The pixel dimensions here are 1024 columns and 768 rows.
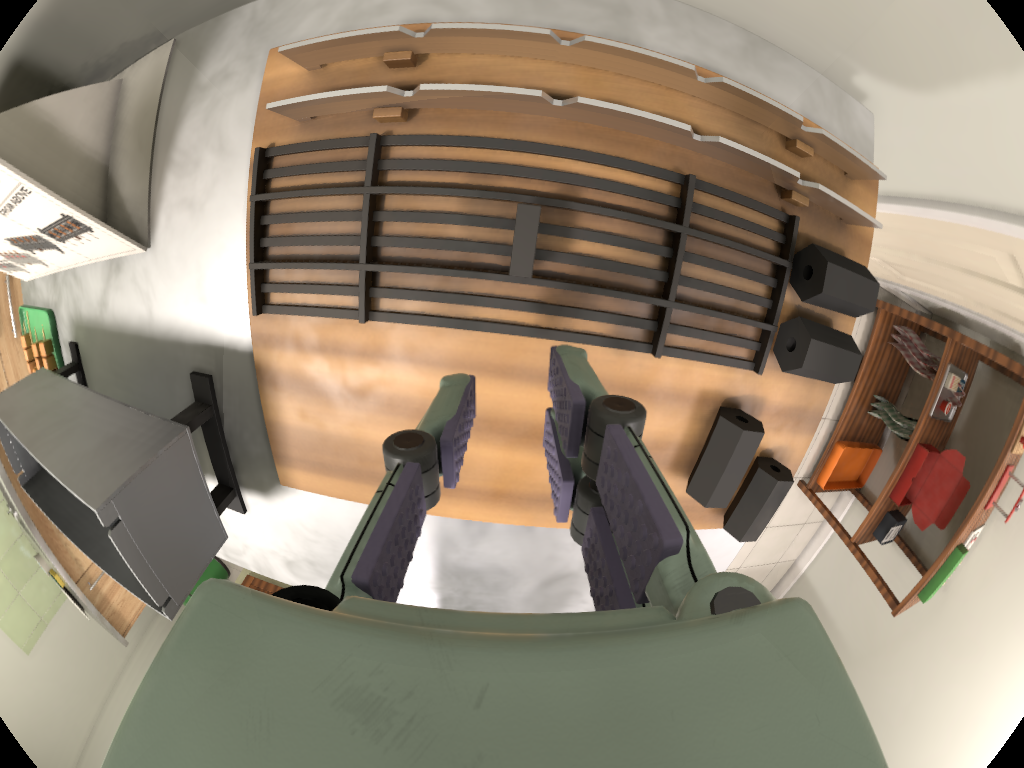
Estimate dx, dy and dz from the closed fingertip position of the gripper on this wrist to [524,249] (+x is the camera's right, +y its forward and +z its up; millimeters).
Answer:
(6, 19, 69)

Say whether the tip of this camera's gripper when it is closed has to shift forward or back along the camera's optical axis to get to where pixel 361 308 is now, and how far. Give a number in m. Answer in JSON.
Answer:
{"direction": "forward", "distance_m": 0.059}

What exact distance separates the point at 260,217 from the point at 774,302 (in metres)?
0.322

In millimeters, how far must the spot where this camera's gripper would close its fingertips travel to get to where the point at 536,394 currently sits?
92

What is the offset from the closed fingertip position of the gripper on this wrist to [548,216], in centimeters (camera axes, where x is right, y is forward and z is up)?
(2.0, 4.9, 10.0)

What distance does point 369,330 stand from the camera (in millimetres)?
205

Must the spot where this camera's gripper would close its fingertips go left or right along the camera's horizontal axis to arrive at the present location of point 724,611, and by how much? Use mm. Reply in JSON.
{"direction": "right", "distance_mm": 27}

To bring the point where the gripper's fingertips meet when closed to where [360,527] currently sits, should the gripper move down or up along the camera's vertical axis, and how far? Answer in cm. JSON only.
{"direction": "down", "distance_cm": 1.9}

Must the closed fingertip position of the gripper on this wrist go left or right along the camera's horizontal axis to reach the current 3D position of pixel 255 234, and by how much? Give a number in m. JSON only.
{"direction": "left", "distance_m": 0.154}

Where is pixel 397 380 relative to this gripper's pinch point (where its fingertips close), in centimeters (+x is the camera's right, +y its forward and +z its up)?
(-7.0, 8.8, 1.4)

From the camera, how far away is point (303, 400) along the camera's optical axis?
22.5 centimetres

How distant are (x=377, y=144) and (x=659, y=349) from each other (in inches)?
7.54

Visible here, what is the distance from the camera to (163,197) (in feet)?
0.552

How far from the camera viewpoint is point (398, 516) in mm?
72

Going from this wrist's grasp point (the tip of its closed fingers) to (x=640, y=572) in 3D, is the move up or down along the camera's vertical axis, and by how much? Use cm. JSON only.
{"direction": "down", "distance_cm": 2.0}

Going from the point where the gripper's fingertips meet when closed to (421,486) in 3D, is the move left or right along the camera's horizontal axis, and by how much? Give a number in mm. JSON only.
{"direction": "left", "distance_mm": 23}

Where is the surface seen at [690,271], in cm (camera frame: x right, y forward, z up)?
(10.3, 18.8, 6.5)

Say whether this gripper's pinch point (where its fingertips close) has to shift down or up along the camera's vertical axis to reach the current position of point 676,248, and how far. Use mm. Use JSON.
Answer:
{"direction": "up", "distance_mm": 86}

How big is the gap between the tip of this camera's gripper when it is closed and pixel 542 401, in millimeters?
94

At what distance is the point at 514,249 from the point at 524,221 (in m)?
0.013
